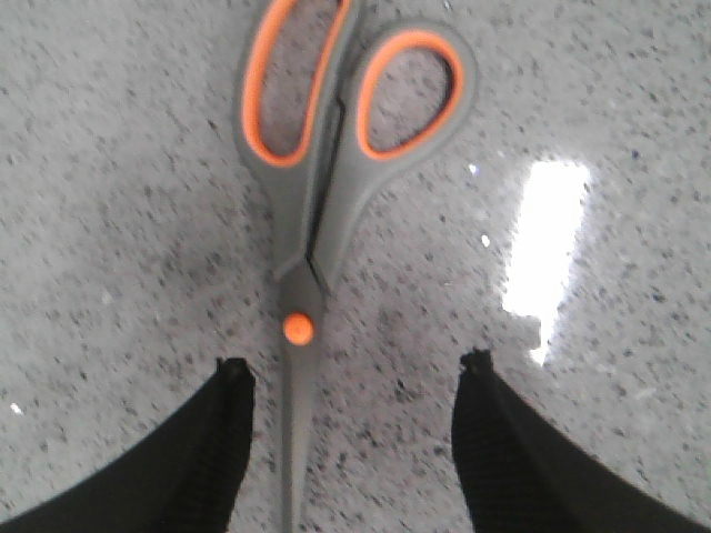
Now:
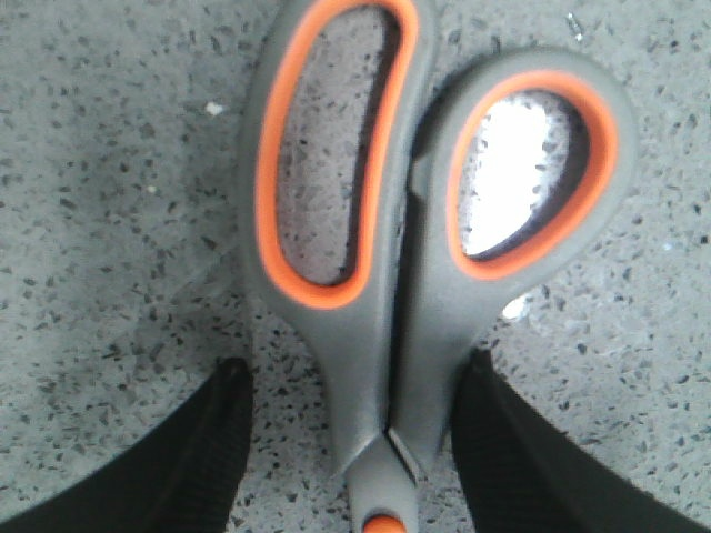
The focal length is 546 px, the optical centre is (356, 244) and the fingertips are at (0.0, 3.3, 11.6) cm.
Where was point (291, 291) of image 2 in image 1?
[258, 153]
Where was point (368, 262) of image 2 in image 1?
[307, 139]
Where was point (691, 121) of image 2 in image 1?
[519, 71]
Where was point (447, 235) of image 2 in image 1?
[356, 127]
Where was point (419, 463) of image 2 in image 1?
[326, 283]
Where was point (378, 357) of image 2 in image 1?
[307, 204]
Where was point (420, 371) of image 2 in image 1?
[332, 216]
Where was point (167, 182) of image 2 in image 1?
[190, 84]
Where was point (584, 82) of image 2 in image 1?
[449, 41]
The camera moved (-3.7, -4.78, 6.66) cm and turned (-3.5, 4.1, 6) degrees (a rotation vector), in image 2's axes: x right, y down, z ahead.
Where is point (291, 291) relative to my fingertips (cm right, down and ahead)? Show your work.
Same point in image 1: (258, 153)
Lens distortion: small
Corrected for the turn = (258, 153) rotated by (3.5, -4.1, -6) degrees = (205, 130)
Parallax in y = 130 - 291 = -161 px
Pixels from centre = 130 - 244 = -114 px
Depth = (focal length · move down - pixels from centre · move ahead) / parallax = (546 · (-4.78) - (-114) · 6.66) / (-161) = (-2609.88 - (-759.24)) / (-161) = -1850.64 / (-161) = 11.5 cm
Right of the camera = (x - centre x) · depth / focal length = (291 - 356) · 11.5 / 546 = -1.4 cm
Down from the camera = (y - centre y) · depth / focal length = (291 - 244) · 11.5 / 546 = 1.0 cm
From the fingertips = (right, down, depth) - fingertips = (-1.4, 1.0, 11.5) - (0.0, 3.3, 11.6) = (-1.4, -2.3, -0.1) cm
Between the fingers? no
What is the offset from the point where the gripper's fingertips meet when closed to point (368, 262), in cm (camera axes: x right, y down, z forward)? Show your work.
Same point in image 1: (307, 139)
Lens distortion: small
Corrected for the turn = (307, 139) rotated by (3.5, -4.1, -6) degrees = (254, 111)
Parallax in y = 111 - 262 = -151 px
Pixels from centre = 111 - 244 = -133 px
Depth = (focal length · move down - pixels from centre · move ahead) / parallax = (546 · (-4.78) - (-133) · 6.66) / (-151) = (-2609.88 - (-885.78)) / (-151) = -1724.1 / (-151) = 11.4 cm
Right of the camera = (x - centre x) · depth / focal length = (368 - 356) · 11.4 / 546 = 0.3 cm
Down from the camera = (y - centre y) · depth / focal length = (262 - 244) · 11.4 / 546 = 0.4 cm
From the fingertips = (right, down, depth) - fingertips = (0.3, 0.4, 11.4) - (0.0, 3.3, 11.6) = (0.3, -2.9, -0.2) cm
Between the fingers? no
